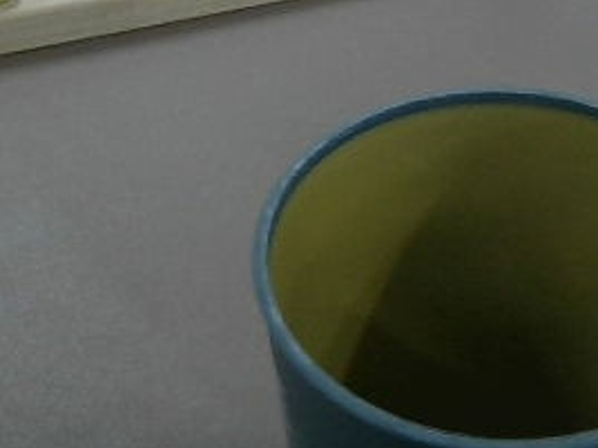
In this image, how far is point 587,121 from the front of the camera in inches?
7.46

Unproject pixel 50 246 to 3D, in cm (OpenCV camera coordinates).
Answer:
(-7.2, 0.6, 31.7)

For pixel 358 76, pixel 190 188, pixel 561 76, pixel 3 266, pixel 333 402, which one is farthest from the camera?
pixel 561 76

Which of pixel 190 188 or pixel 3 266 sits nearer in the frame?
pixel 3 266

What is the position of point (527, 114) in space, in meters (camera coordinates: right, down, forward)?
(0.044, -0.021, 0.195)

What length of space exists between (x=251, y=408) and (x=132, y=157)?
109 millimetres

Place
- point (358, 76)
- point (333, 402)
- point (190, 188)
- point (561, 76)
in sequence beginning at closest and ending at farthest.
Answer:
point (333, 402) < point (190, 188) < point (358, 76) < point (561, 76)

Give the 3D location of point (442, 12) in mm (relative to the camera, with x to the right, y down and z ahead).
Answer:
(67, -99, 475)

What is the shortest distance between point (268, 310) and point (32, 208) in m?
0.180

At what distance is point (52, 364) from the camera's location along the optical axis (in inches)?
11.19

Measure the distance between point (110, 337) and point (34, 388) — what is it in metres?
0.025

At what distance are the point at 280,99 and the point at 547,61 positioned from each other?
0.137m

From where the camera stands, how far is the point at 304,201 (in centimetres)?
19.0

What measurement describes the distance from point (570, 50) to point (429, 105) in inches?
11.72

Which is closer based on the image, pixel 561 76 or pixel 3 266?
pixel 3 266

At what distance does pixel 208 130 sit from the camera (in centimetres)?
37.3

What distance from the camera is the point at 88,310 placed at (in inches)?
11.81

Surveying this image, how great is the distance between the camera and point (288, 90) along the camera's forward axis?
0.402 metres

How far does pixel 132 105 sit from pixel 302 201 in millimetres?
199

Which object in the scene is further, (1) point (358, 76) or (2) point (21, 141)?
(1) point (358, 76)

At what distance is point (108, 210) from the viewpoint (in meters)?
0.333

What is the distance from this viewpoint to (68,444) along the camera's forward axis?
0.267m

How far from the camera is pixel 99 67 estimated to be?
1.280ft
